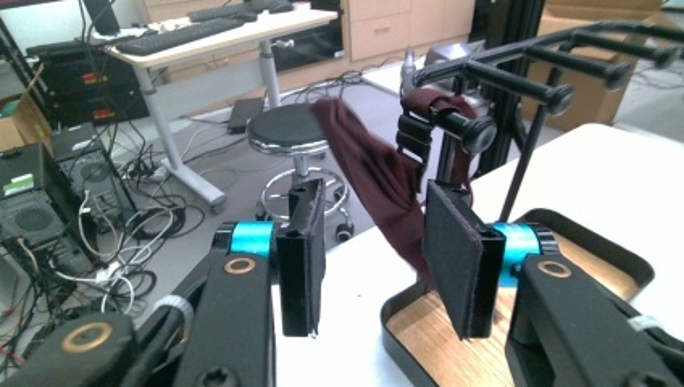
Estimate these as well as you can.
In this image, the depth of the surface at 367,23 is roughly 2.62 m.
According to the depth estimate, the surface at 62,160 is 1.18 m from the camera.
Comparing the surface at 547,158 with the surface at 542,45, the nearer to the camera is the surface at 542,45.
